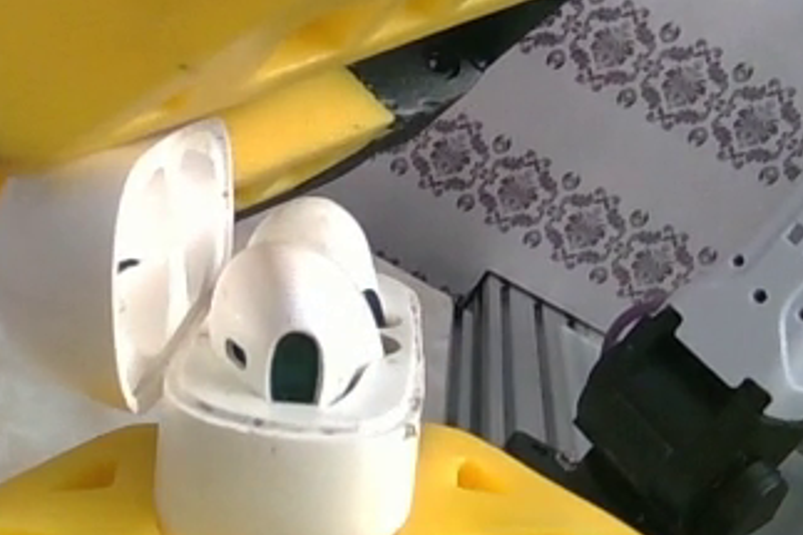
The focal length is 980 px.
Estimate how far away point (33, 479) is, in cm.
7.9
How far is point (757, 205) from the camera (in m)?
0.729
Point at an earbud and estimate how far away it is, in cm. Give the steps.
Location: (289, 317)
Endpoints: (231, 260), (349, 385)
Size in the image = √((349 - 231)² + (385 - 260)²) = 172 px
True size ≈ 1.3 cm
Depth = focal length · true size / size in the image = 980 · 1.3 / 172 = 7.4 cm
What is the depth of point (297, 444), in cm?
6.8
